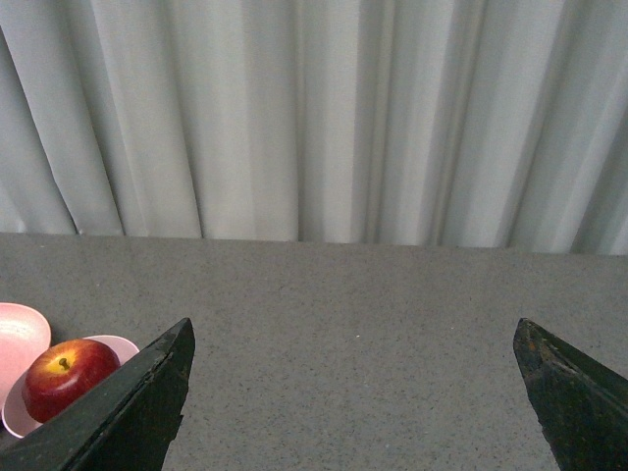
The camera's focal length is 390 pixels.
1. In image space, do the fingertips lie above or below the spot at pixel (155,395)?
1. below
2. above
2.
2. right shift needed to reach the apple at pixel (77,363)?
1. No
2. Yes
1.
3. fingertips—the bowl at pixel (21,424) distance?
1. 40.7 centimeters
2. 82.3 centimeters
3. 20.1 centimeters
1.
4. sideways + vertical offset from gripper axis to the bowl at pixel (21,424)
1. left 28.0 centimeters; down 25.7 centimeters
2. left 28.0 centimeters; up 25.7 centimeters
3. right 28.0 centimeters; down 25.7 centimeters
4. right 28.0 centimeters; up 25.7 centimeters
1.
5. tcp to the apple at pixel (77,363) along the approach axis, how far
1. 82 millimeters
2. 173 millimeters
2.
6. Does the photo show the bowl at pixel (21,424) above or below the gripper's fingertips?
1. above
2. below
2.
